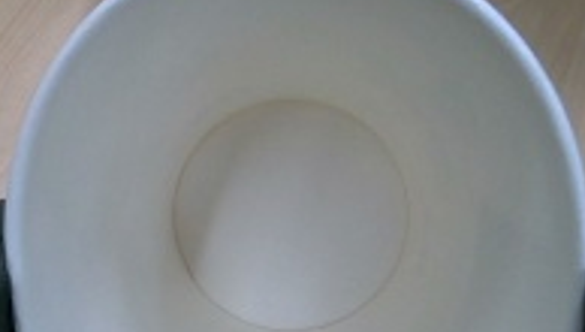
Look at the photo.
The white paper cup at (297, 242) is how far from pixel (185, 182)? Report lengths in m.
0.025 metres.

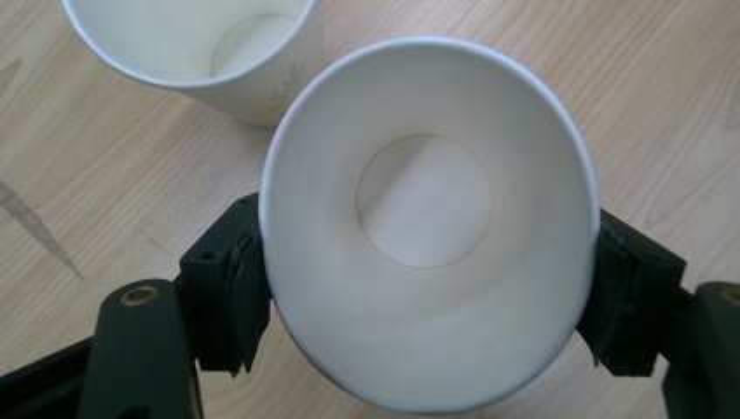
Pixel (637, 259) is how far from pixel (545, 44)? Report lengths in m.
0.142 metres.

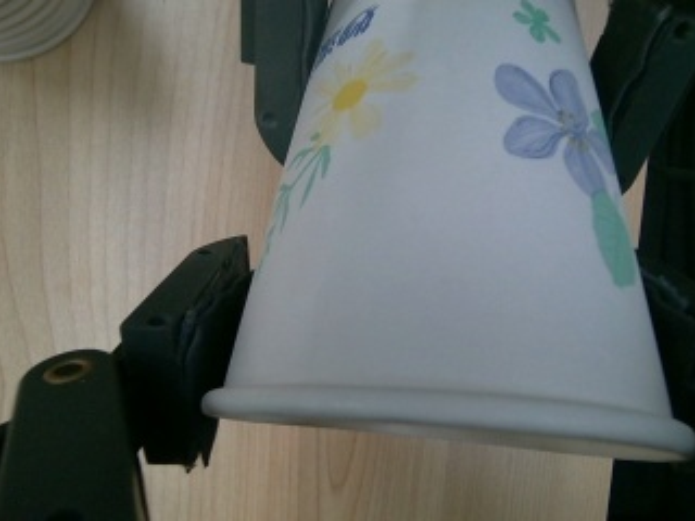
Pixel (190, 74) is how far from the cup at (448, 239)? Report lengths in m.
0.158 metres.

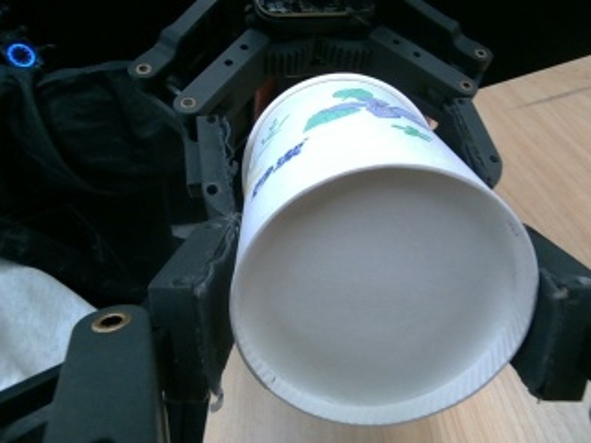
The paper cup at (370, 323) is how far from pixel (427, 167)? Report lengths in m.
0.031 metres.

